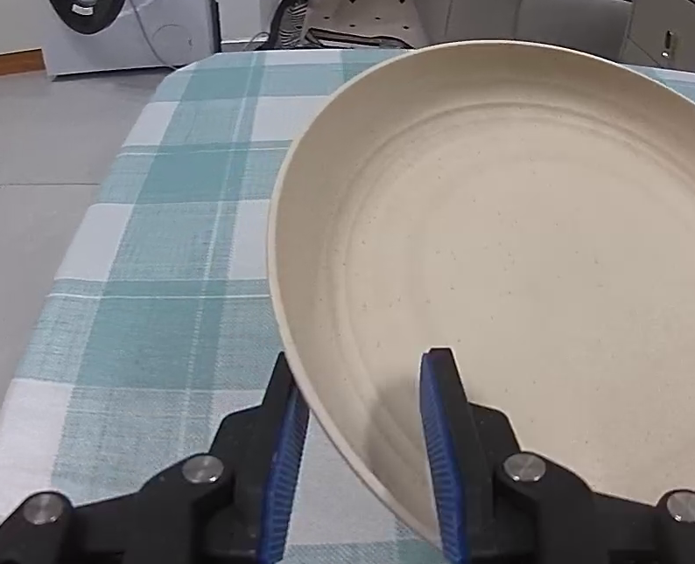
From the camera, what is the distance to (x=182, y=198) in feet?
1.133

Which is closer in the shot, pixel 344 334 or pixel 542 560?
pixel 542 560

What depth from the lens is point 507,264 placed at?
6.16 inches

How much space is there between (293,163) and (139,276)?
0.188 meters

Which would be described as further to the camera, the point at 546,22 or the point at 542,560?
the point at 546,22

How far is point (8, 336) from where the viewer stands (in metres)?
0.821

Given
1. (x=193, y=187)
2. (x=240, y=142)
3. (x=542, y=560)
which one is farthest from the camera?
(x=240, y=142)

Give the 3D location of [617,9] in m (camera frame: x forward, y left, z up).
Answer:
(1.126, -0.699, 0.692)

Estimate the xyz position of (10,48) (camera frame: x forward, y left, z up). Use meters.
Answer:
(1.527, 1.235, 0.805)

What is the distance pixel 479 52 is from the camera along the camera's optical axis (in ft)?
0.589

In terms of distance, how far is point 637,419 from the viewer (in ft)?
0.424

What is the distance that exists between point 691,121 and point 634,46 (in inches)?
42.05

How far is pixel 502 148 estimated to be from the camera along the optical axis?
180mm

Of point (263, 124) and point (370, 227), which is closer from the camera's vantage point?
point (370, 227)

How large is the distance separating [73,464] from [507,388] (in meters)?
0.188

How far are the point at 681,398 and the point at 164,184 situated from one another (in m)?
0.333

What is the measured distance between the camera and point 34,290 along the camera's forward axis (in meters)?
0.902

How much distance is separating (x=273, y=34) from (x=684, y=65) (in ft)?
4.052

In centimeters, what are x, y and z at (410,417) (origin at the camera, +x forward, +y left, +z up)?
(13.0, -1.5, -3.4)

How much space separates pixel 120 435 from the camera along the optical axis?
0.222 metres

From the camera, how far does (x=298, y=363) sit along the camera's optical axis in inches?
4.19

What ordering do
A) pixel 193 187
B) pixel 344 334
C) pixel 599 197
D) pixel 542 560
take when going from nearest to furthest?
pixel 542 560
pixel 344 334
pixel 599 197
pixel 193 187

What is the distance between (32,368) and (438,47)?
9.61 inches
